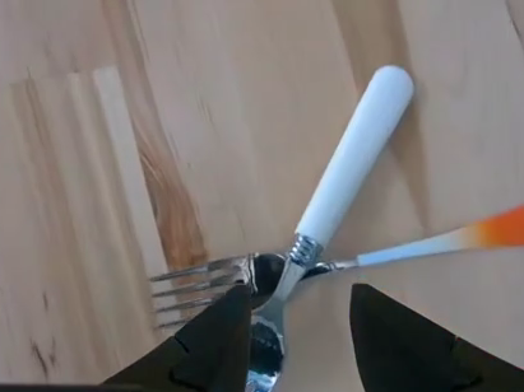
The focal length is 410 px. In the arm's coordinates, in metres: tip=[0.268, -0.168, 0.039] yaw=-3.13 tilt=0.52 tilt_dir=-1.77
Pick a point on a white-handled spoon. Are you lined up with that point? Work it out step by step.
White-handled spoon: pixel (349, 161)
Where the gripper would land: (284, 303)
Offset right in the picture ≈ 0.025 m
Offset up in the picture ≈ 0.053 m
Picture right, in the arm's axes = (cos(yaw), sin(yaw)) = (cos(-3.13), sin(-3.13)) = (-1.000, -0.012)
Picture up, in the arm's axes = (-sin(yaw), cos(yaw)) = (0.012, -1.000)
Move = offset right · picture right + offset up · picture up = 0.025 · (-1.000, -0.012) + 0.053 · (0.012, -1.000) = (-0.024, -0.053) m
Goal = tip + move = (0.268, -0.168) + (-0.024, -0.053) = (0.244, -0.221) m
Distance to move = √((-0.024)² + (-0.053)²) = 0.058 m
Lined up (within 0.02 m)? 0.058 ≥ 0.02, so no
